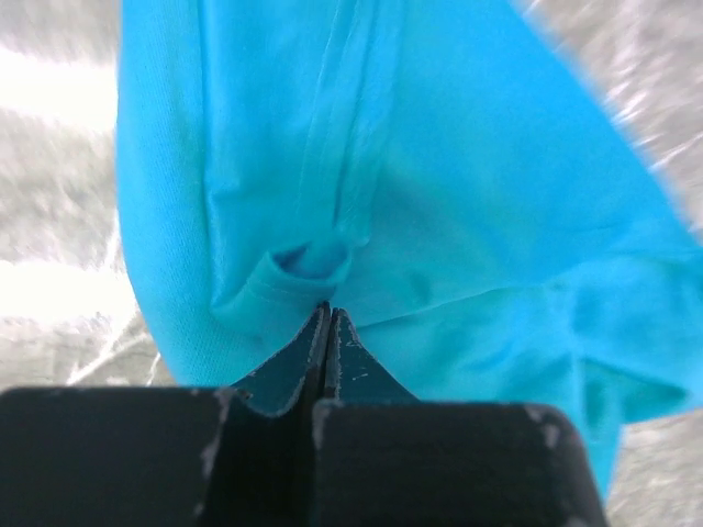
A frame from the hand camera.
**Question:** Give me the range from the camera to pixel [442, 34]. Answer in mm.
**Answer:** I'd say 191mm.

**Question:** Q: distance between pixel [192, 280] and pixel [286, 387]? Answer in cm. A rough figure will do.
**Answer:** ~10cm

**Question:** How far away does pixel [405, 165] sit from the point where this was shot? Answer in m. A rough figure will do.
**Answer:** It's about 0.20m away.

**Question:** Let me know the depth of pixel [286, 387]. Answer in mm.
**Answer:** I'd say 80mm.

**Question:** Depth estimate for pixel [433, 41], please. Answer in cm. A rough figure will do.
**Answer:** It's about 19cm away.

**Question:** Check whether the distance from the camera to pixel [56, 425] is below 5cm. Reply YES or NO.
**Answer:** YES

